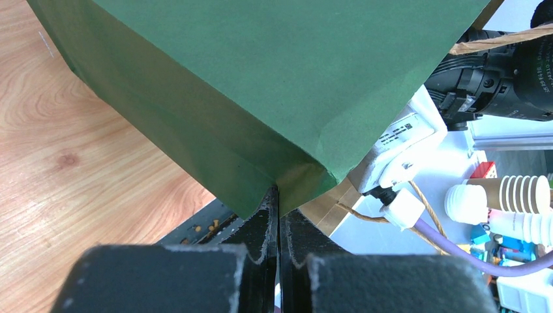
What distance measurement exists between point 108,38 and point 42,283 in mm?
240

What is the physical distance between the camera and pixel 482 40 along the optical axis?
0.174 meters

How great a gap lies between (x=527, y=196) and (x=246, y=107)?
2.506ft

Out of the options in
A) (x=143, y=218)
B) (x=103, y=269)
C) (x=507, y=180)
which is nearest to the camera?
(x=103, y=269)

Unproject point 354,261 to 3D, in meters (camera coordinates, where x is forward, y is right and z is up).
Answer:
(0.033, 0.009, -0.012)

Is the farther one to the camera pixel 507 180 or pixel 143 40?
pixel 507 180

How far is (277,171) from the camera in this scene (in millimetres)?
117

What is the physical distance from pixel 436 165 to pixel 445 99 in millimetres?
540

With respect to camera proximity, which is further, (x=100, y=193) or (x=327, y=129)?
(x=100, y=193)

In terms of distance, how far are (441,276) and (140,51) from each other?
13.5 cm

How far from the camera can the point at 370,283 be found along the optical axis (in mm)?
31

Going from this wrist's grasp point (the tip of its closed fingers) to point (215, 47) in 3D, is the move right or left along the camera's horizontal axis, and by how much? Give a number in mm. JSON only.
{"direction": "left", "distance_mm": 24}

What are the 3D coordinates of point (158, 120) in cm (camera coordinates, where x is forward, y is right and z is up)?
(16.8, -7.4, 2.3)

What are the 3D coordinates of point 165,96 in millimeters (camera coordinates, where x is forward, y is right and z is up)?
(138, -57, 31)

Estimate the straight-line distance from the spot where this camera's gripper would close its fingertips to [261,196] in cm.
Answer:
1.0

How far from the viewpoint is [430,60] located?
0.107 m

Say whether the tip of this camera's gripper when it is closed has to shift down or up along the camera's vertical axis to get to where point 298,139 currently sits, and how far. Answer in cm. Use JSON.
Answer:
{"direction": "up", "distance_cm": 2.4}

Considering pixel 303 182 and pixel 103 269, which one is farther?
pixel 303 182

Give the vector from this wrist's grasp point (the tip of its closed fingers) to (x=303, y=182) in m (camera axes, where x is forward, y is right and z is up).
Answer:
(-0.044, 0.010, 0.009)

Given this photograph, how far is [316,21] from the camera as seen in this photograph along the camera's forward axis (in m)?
0.110

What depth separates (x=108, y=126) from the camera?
27.6 centimetres

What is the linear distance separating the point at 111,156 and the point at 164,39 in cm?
21.1

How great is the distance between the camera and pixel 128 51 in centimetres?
13.0

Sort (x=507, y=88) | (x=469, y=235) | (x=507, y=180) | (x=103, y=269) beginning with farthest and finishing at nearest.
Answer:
(x=469, y=235), (x=507, y=180), (x=507, y=88), (x=103, y=269)

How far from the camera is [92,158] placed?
0.268m

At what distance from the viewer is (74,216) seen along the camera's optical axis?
260mm

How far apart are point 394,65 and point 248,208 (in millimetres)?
110
